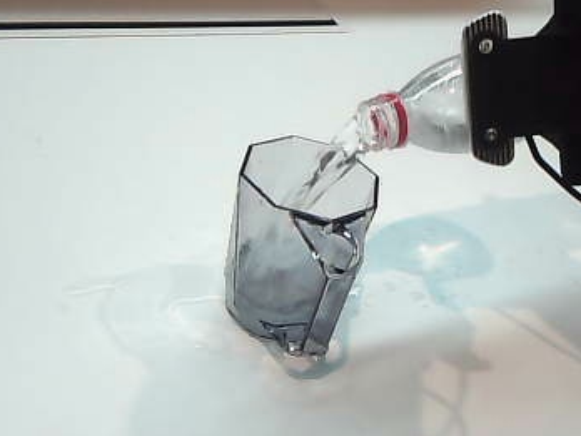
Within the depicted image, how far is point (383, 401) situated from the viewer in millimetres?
440

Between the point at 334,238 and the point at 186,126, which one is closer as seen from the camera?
the point at 334,238

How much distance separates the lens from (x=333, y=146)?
1.499 feet

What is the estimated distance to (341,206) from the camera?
447 mm

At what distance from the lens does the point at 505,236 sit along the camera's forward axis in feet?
1.982

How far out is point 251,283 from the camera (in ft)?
1.429

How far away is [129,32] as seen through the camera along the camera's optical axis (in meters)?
0.755

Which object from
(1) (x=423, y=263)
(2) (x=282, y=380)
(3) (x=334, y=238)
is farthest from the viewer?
(1) (x=423, y=263)

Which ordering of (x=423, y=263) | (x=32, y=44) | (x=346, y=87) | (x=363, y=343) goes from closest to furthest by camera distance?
1. (x=363, y=343)
2. (x=423, y=263)
3. (x=32, y=44)
4. (x=346, y=87)

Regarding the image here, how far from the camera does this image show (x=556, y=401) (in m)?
0.468

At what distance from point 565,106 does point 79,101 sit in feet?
1.315

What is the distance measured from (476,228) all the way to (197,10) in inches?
16.31

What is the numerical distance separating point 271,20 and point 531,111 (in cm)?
50.9

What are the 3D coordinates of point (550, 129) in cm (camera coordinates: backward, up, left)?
(-40.0, 4.7, -13.8)

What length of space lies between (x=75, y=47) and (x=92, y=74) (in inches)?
2.05

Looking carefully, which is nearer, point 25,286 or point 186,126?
point 25,286

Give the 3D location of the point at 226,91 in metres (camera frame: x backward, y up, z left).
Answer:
(-0.703, 0.118, 0.059)

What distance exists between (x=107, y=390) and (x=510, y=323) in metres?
0.273

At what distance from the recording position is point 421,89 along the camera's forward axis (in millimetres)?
449

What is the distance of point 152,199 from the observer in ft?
1.801

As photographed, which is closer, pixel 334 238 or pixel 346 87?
pixel 334 238

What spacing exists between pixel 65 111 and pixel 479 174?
1.178ft

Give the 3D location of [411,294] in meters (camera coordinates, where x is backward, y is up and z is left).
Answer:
(-0.522, -0.053, -0.084)
